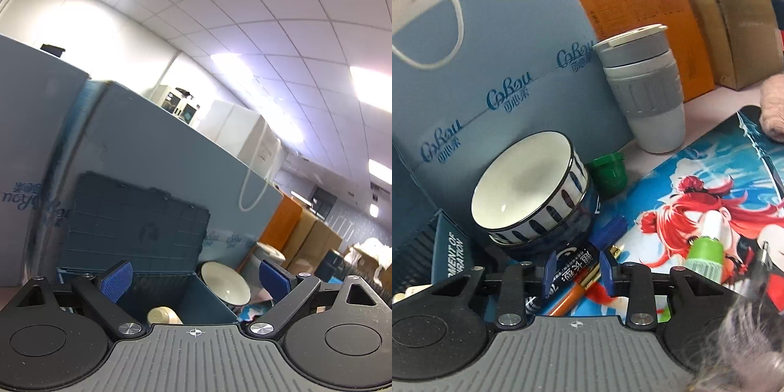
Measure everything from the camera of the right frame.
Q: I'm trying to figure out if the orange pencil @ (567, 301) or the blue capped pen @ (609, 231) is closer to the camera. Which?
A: The closer one is the orange pencil.
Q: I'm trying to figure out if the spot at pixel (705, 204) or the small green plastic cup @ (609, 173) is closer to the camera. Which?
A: The closer one is the spot at pixel (705, 204).
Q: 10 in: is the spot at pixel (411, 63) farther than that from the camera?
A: No
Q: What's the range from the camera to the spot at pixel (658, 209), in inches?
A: I'd say 8.0 in.
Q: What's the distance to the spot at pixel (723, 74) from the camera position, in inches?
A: Its depth is about 11.9 in.
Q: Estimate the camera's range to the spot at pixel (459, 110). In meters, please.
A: About 0.180 m from the camera.
